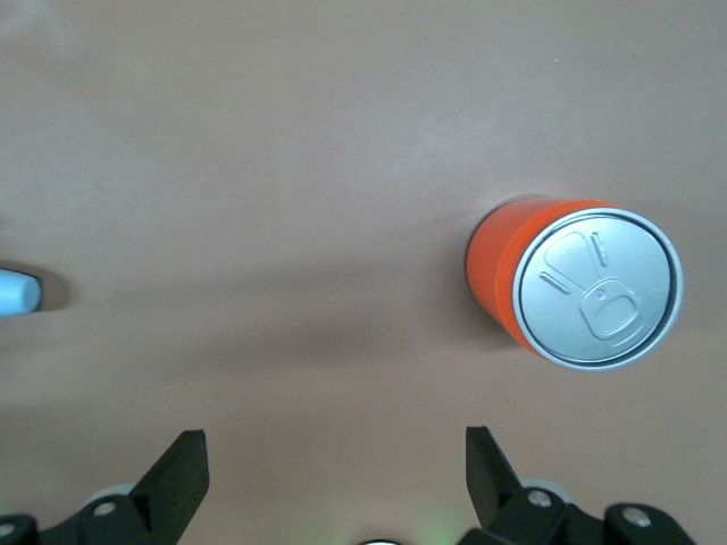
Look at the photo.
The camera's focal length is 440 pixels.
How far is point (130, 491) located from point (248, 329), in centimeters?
~56.4 cm

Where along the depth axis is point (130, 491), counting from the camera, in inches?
~4.5 in

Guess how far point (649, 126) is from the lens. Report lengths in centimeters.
~58.6 cm

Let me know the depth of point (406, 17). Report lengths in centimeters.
~57.7 cm

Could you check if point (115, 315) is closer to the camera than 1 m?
yes

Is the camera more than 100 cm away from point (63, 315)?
no

